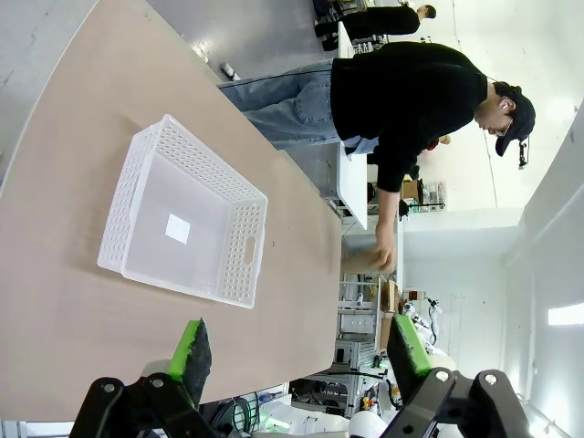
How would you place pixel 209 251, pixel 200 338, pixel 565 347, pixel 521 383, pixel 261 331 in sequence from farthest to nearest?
pixel 521 383 → pixel 565 347 → pixel 261 331 → pixel 209 251 → pixel 200 338

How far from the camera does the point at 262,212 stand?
613 millimetres

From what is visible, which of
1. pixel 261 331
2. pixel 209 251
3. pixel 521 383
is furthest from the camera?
pixel 521 383

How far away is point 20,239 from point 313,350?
877 mm

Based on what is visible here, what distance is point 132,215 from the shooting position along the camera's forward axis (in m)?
0.341

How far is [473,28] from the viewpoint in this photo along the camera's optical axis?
339.8 centimetres

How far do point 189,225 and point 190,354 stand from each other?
1.449 feet

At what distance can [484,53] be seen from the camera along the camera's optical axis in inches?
134.82

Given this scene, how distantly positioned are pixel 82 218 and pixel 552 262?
10.599ft

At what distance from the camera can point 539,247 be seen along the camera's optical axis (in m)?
2.608

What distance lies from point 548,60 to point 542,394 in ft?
12.651

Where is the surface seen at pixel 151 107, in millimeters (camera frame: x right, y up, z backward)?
(-212, 176, -449)

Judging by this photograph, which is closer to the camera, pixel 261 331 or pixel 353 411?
pixel 261 331

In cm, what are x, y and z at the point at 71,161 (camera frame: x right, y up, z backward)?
(-26.4, 7.5, -33.1)

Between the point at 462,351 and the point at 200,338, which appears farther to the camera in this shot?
the point at 462,351

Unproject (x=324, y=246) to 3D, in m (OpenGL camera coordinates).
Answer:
(0.109, -0.077, -1.088)

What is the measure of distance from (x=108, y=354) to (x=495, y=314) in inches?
177.07

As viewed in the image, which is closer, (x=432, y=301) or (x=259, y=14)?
(x=259, y=14)

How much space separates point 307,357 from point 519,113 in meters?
1.033

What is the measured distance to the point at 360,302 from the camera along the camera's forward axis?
319.9 cm

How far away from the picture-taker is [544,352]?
219.4 cm

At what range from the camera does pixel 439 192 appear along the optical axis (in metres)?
3.941

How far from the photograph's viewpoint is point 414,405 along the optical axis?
0.074 metres
